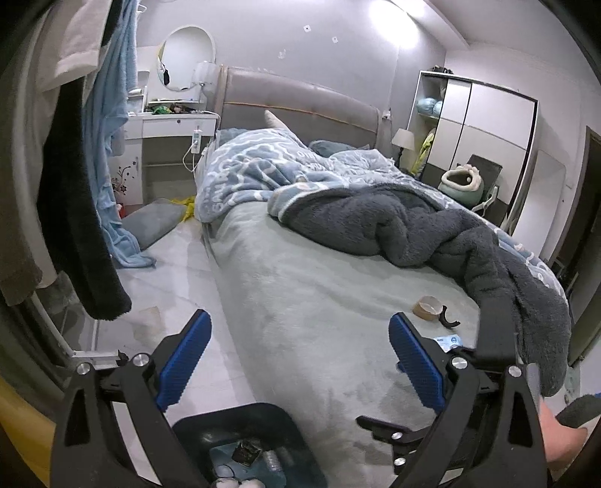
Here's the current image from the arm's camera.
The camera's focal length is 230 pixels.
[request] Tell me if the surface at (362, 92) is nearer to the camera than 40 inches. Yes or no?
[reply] No.
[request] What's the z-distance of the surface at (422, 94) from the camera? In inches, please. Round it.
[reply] 82 inches.
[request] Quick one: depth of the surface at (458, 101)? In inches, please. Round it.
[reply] 66 inches.
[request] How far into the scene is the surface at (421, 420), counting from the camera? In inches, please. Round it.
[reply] 8 inches.
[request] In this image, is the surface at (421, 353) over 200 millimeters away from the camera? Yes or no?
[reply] No.
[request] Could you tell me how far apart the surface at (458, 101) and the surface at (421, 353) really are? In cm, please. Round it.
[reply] 285 centimeters.
